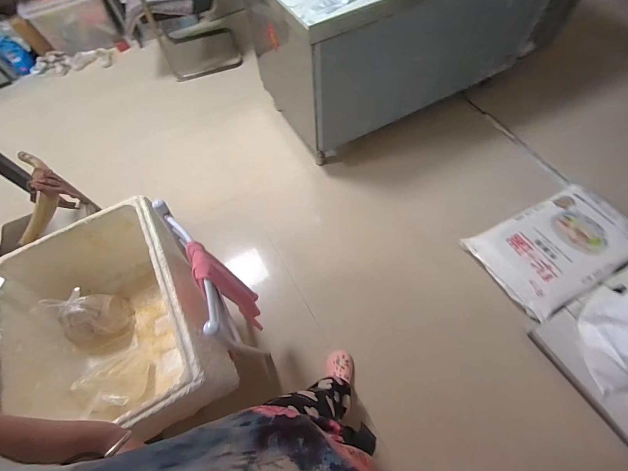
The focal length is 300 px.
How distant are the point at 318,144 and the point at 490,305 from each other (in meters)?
1.187

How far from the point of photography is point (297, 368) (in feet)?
4.458

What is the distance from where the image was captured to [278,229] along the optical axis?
1.657 m

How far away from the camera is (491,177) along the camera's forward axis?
172.3 centimetres

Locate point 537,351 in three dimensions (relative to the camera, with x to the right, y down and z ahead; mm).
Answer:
(979, 509, 1284)

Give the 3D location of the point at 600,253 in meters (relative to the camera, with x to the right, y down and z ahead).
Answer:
(1.263, 0.082, 1.310)

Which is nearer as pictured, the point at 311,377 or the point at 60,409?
the point at 60,409

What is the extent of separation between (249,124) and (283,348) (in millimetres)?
1506

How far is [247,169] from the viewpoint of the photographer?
75.57 inches

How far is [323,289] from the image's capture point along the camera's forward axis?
1.612 meters

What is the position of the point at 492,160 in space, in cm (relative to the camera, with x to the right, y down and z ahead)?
(105.7, -44.0, 177.2)

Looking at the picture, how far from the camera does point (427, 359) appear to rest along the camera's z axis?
1.546 metres

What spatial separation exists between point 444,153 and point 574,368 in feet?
4.179

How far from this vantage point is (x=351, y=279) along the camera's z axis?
1.672 meters

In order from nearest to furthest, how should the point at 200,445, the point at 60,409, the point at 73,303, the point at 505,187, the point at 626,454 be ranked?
the point at 200,445 → the point at 60,409 → the point at 73,303 → the point at 626,454 → the point at 505,187

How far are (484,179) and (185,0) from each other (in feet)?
7.199

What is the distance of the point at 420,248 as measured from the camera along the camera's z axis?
165.8cm

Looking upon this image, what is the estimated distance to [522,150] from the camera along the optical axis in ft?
5.783

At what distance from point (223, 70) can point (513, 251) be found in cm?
239.9

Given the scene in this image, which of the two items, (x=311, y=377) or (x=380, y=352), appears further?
(x=380, y=352)

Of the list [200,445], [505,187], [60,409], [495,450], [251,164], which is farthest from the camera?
[251,164]

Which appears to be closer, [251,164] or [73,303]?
[73,303]

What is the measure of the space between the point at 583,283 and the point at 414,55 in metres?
1.368
